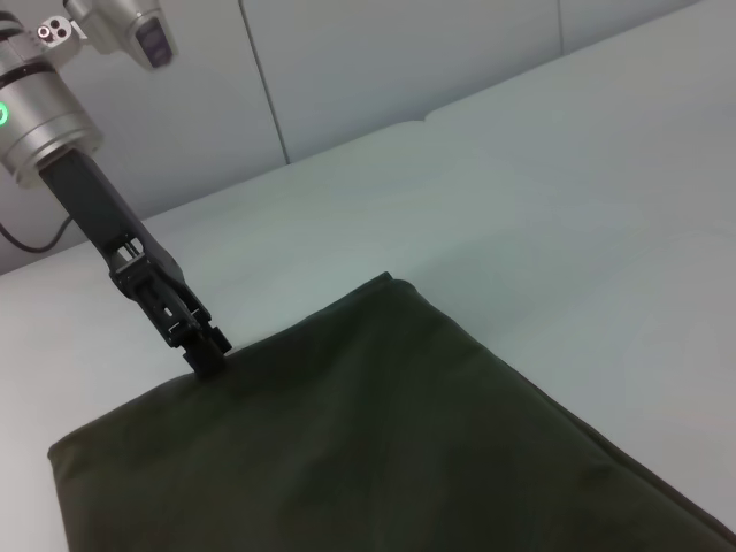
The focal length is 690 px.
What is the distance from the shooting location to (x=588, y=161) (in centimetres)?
61.5

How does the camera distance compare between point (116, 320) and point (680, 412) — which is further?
point (116, 320)

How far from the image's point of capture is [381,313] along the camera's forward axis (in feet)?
1.526

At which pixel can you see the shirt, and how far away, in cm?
(378,437), 37.4 cm

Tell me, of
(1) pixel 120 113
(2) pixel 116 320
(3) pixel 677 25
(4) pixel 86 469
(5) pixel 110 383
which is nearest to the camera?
(4) pixel 86 469

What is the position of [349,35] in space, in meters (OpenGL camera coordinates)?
(-0.028, 0.268, -0.772)

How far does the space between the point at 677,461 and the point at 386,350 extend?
17.7cm

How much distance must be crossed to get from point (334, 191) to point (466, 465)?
0.398 metres

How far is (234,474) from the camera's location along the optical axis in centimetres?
37.1

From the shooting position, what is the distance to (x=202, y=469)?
378mm

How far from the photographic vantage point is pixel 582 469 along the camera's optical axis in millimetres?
328

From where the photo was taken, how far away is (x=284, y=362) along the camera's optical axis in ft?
1.438

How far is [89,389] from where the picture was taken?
0.486 m

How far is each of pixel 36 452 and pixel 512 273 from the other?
1.086ft

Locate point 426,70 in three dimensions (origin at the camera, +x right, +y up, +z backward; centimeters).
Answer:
(6.1, 24.6, -83.1)

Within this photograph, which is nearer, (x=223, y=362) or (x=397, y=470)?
(x=397, y=470)

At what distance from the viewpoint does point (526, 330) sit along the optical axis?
1.404ft

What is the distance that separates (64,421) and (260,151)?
15.95 inches
